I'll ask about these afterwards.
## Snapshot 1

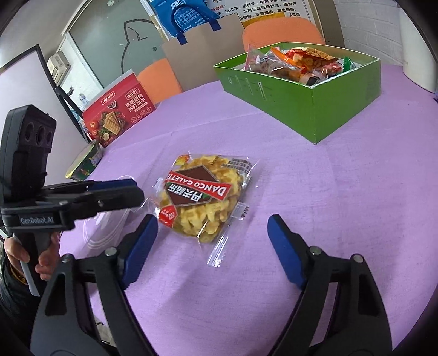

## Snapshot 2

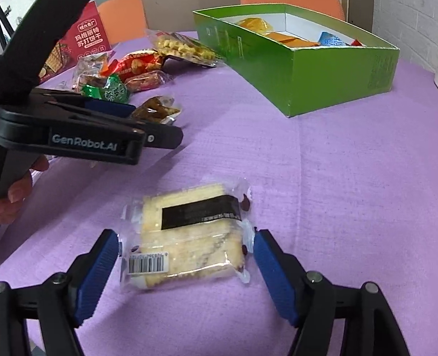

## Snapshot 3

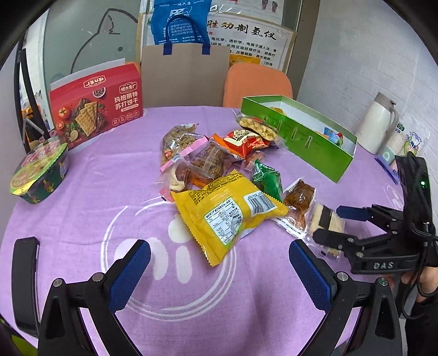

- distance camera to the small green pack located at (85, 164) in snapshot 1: 362 mm
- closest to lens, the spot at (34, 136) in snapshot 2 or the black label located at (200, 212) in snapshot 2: the spot at (34, 136) in snapshot 2
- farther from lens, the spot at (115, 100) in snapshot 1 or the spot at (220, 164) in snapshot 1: the spot at (115, 100) in snapshot 1
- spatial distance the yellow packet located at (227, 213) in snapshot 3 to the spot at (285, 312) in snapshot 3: 118 mm
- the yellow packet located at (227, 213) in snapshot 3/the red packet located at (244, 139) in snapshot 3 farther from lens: the red packet
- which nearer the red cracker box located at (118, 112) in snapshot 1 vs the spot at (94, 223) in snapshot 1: the spot at (94, 223) in snapshot 1
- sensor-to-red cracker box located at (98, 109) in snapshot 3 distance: 267 mm
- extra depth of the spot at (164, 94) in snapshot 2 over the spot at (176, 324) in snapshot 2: 132 mm
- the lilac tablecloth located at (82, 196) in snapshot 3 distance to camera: 187 mm
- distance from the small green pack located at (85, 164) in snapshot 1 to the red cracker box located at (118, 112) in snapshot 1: 185 mm
